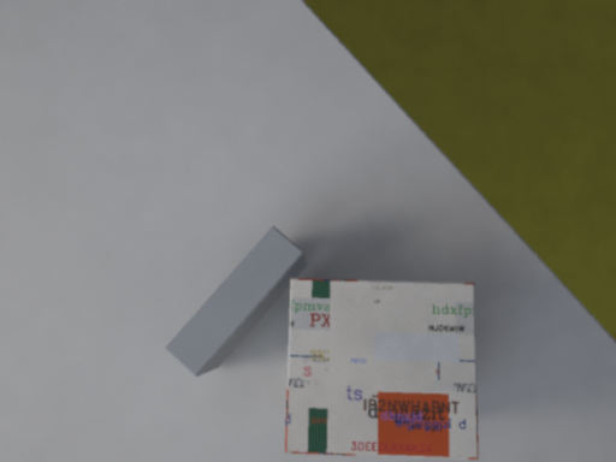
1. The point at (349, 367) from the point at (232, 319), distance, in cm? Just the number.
6.8
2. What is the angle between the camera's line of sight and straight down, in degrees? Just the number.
10
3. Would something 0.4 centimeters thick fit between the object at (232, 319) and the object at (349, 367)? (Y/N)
Y
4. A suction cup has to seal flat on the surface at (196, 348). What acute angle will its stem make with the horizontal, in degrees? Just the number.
90
